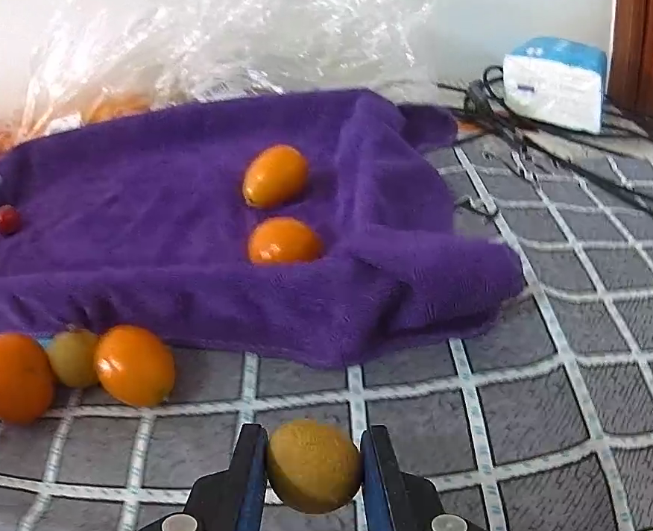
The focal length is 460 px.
Question: camera to the surface at (405, 327) distance pls
(Unit: cm)
Answer: roughly 17.7 cm

Question: Give the depth of the surface at (292, 28) relative to the camera. (Unit: cm)
Answer: roughly 39.3 cm

Question: Is the surface at (193, 160) at a shallower depth than the surface at (278, 324)?
Answer: no

Question: What's the z-distance of the surface at (322, 282) from the camera, in cm?
Answer: roughly 16.9 cm

